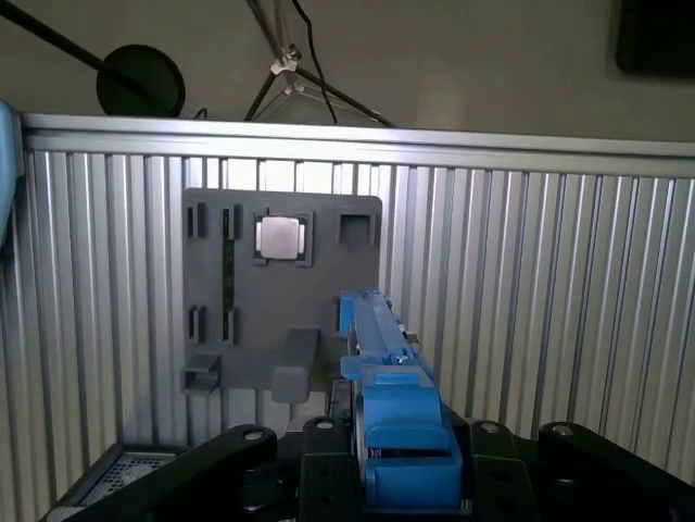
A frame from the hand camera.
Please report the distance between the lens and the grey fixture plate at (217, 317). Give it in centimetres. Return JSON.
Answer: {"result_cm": 45.7}
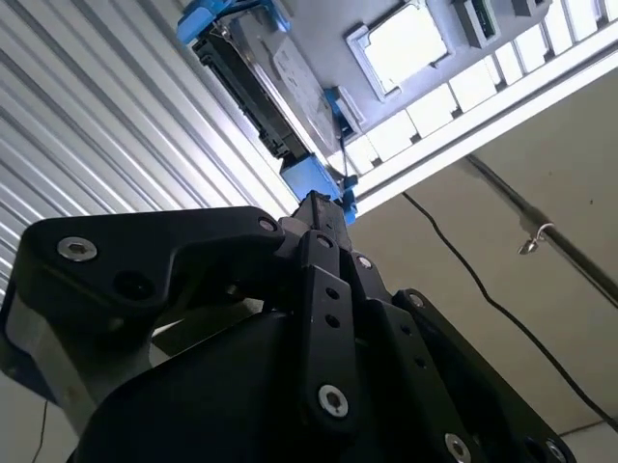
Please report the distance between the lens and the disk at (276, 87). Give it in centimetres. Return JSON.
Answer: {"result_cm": 17.3}
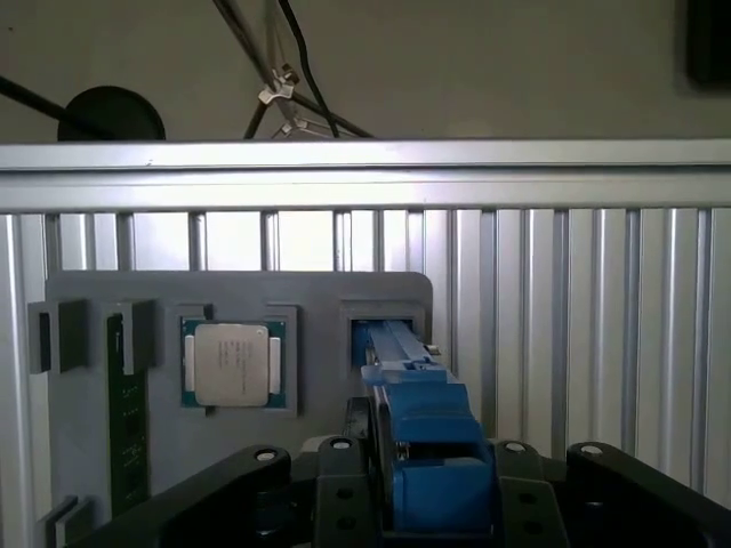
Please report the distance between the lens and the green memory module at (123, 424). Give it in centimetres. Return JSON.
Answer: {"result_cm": 22.8}
